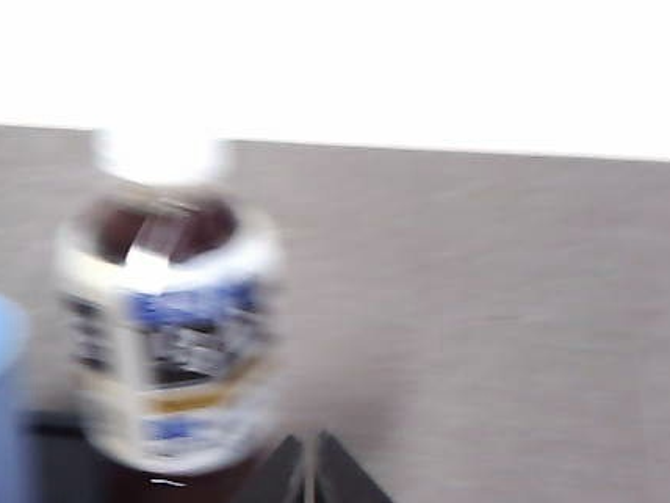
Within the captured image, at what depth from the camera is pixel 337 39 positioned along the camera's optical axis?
666mm

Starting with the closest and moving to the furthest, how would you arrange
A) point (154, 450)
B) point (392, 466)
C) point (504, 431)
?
point (154, 450) < point (392, 466) < point (504, 431)

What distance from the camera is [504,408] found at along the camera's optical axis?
399mm

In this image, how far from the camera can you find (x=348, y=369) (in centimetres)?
42.3

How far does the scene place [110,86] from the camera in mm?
706

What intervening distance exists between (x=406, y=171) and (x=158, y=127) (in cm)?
50.0

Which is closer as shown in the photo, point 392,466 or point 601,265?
point 392,466

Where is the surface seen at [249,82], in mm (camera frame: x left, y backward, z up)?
(83, -692, 164)

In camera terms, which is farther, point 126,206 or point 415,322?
point 415,322

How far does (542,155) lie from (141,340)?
58.5 cm

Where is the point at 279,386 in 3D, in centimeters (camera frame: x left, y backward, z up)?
(3.2, -40.7, -7.9)

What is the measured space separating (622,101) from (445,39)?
0.570 feet

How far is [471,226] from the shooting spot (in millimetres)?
586

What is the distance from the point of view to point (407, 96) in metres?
0.687

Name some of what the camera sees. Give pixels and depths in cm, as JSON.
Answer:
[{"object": "dark tea bottle", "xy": [168, 331], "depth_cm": 19.5}]

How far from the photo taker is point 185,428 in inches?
8.38

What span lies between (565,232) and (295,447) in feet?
1.675

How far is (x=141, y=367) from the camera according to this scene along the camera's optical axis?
201 millimetres
